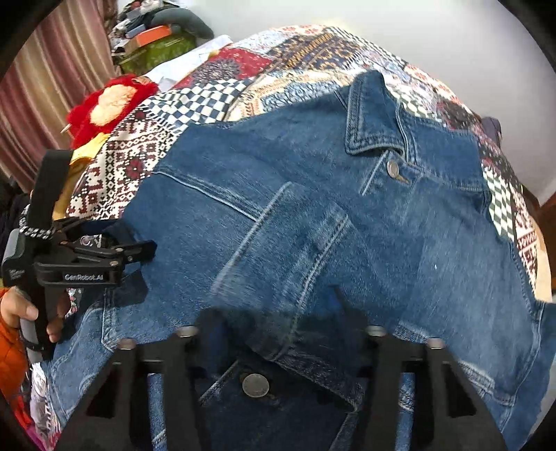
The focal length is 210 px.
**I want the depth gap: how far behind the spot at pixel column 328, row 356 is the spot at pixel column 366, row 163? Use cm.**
6.6

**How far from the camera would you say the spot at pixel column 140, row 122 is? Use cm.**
27.3

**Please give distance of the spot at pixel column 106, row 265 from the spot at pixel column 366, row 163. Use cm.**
23.4

